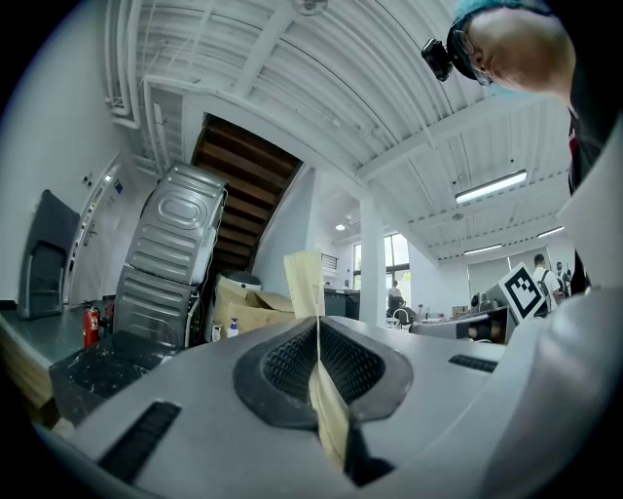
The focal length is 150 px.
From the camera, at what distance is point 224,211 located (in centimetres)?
193.9

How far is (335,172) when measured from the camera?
1655 millimetres

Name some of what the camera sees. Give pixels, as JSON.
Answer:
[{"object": "packet", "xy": [304, 284]}]

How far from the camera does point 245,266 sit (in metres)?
2.57

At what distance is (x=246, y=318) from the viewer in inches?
27.93

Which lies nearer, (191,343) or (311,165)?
(191,343)

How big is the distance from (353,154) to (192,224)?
6.195 feet

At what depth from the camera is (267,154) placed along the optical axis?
1507 millimetres

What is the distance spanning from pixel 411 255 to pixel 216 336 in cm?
649.5

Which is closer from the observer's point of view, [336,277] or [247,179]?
[247,179]

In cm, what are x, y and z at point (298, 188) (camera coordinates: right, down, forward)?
(-19.7, -81.8, 195.1)

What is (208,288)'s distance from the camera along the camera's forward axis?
4.872ft

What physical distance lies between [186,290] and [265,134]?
1.54 metres

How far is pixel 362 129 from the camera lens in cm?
131.5

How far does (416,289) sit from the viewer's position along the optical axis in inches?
192.72

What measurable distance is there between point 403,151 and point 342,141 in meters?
0.72

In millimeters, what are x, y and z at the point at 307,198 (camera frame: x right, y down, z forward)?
(-61, -557, 1613)

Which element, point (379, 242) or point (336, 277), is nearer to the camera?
point (379, 242)
